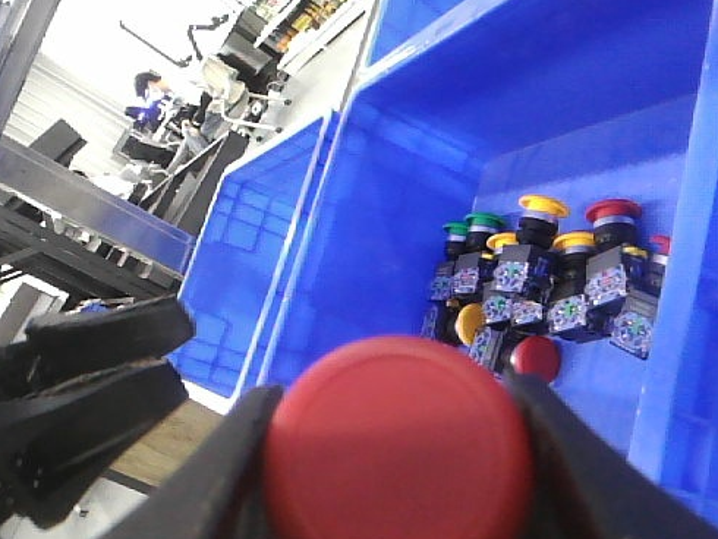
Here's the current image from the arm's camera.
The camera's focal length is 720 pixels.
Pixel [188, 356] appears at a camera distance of 103.7cm.
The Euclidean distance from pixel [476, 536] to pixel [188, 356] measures 98.0cm.
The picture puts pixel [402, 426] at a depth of 10.1cm.
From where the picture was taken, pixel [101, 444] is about 29.6cm away.
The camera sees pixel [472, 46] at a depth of 52.8cm.
